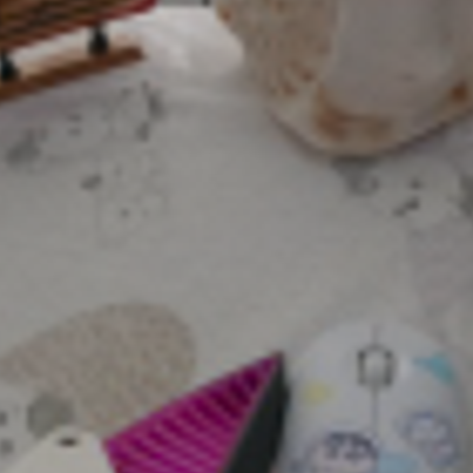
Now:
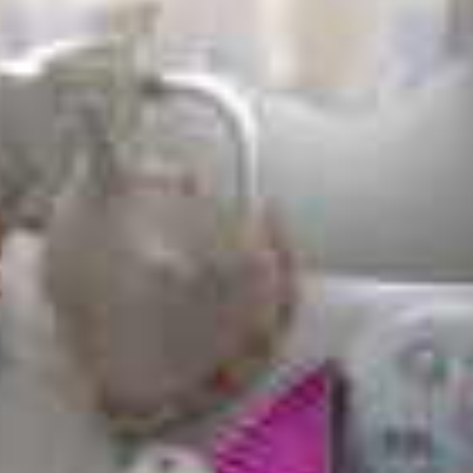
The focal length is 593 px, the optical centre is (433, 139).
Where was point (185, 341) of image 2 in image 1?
[448, 18]
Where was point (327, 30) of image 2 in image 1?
out of view
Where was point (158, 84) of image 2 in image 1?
out of view
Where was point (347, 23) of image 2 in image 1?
out of view
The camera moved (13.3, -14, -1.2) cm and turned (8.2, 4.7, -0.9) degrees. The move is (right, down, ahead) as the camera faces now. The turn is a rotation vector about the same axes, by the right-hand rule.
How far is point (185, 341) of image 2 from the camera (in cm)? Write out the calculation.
In image 1: (448, 18)
Lens distortion: too large to triangulate
Depth ≈ 32.0 cm
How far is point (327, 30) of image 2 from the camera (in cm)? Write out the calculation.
In image 1: out of view, so can't triangulate
Depth ≈ 50.7 cm
